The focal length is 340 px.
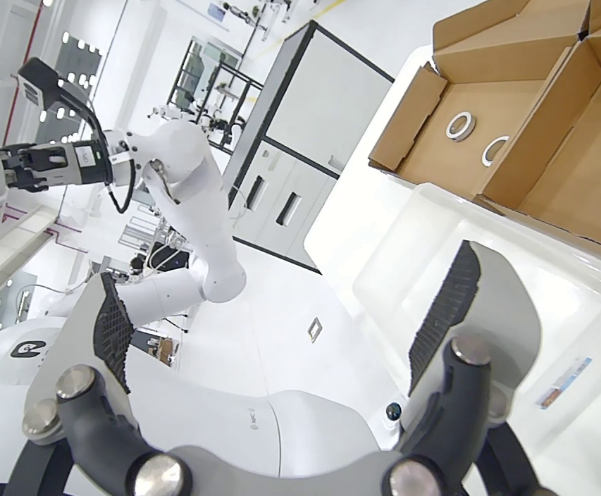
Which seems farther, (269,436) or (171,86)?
(171,86)

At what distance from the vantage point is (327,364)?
1959mm

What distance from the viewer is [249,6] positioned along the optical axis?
4875 mm

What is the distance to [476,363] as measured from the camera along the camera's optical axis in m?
0.071

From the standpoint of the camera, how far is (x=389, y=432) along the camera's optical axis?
0.901 meters

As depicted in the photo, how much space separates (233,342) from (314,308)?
1.588m

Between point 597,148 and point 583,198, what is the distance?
0.215 feet

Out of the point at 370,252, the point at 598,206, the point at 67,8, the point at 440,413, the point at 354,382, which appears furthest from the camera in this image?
the point at 67,8

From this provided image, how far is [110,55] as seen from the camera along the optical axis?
16.476 ft

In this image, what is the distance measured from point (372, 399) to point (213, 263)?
127.1cm

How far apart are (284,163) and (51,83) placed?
0.717 metres

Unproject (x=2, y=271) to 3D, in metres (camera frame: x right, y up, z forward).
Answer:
(-4.566, -0.363, 4.846)

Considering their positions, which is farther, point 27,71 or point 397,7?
point 397,7

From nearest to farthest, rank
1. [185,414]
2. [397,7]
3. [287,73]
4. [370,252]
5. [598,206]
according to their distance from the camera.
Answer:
[598,206] → [185,414] → [370,252] → [287,73] → [397,7]

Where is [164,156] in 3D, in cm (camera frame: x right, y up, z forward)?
(-19.7, 12.6, 46.9)

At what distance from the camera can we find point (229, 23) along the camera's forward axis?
16.486 feet

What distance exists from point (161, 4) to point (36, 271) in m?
4.696

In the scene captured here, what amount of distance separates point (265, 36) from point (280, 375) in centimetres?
466.5

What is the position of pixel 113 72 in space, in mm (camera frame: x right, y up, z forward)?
(-2961, 2719, 5123)

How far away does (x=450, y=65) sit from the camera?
63.2cm

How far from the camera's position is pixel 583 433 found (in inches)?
11.83

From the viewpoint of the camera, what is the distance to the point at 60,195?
5591mm

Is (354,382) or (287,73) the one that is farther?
(354,382)
